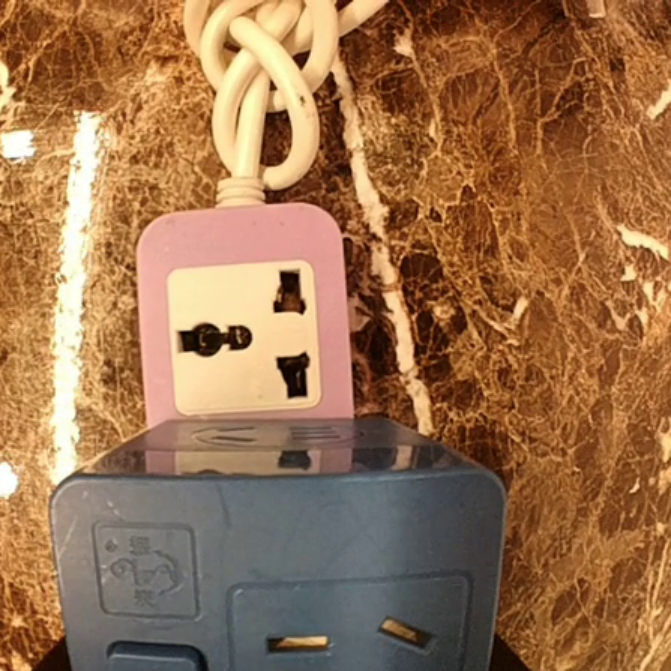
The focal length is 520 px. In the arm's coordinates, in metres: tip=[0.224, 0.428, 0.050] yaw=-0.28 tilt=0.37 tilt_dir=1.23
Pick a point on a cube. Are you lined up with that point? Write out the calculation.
Cube: at (282, 577)
Where the gripper would land: (279, 528)
Error right in the image ≈ -0.001 m
Error up in the image ≈ 0.031 m (measured in the arm's xy plane; from this camera angle, the point appears below the landing spot)
Image right, in the arm's axes = (cos(yaw), sin(yaw)) = (cos(-0.28), sin(-0.28)) = (0.961, -0.276)
Image up, in the arm's axes = (-sin(yaw), cos(yaw)) = (0.276, 0.961)
Move = error right × image right + error up × image up = -0.001 × (0.961, -0.276) + 0.031 × (0.276, 0.961) = (0.008, 0.030) m
Target = tip + move = (0.224, 0.428) + (0.008, 0.030) = (0.232, 0.458) m
Length of the move = √(0.008² + 0.030²) = 0.031 m
Lined up (within 0.02 m)? 0.031 ≥ 0.02, so no
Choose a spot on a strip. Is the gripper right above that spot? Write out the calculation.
Strip: at (243, 335)
Where the gripper would land: (279, 528)
Error right in the image ≈ -0.008 m
Error up in the image ≈ 0.057 m
Image right, in the arm's axes = (cos(yaw), sin(yaw)) = (cos(-0.28), sin(-0.28)) = (0.961, -0.276)
Image up, in the arm's axes = (-sin(yaw), cos(yaw)) = (0.276, 0.961)
Move = error right × image right + error up × image up = -0.008 × (0.961, -0.276) + 0.057 × (0.276, 0.961) = (0.008, 0.057) m
Target = tip + move = (0.224, 0.428) + (0.008, 0.057) = (0.232, 0.485) m
Length of the move = √(0.008² + 0.057²) = 0.058 m
Lined up (within 0.02 m)? 0.058 ≥ 0.02, so no
